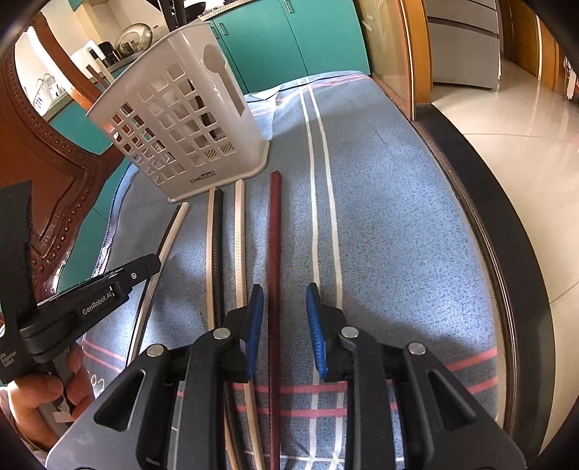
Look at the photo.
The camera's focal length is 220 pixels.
depth check: point (335, 62) beyond point (126, 344)?
Yes

Would point (326, 257) be more than 7 centimeters from the camera in this shot?
Yes

I'm wondering how far the dark red chopstick at pixel (274, 231) is from the white plastic basket at pixel (181, 119). Use a full sentence.
The dark red chopstick at pixel (274, 231) lies at a distance from the white plastic basket at pixel (181, 119) of about 12.5 centimeters.

What's the distance from my viewpoint to the white plastic basket at pixel (181, 119)? Use a full sentence.
The distance from the camera to the white plastic basket at pixel (181, 119) is 15.6 centimeters.

what is distance of the dark red chopstick at pixel (274, 231) to the camera
Use a full sentence.
The dark red chopstick at pixel (274, 231) is at a depth of 15.7 centimeters.

how far between point (126, 344) and point (165, 258)
Tell me briefly.
Going straight from point (126, 344) to point (165, 258) covers 9.8 centimeters.

Compute the norm of the vector from point (326, 257) to point (106, 156). Use a full sentence.
A string stretched from point (326, 257) to point (106, 156) would measure 35.9 centimeters.

Tell me how far into the scene point (399, 234) sits, measured from the camera. Use a full sentence.
By my estimate, point (399, 234) is 11.9 centimeters from the camera.

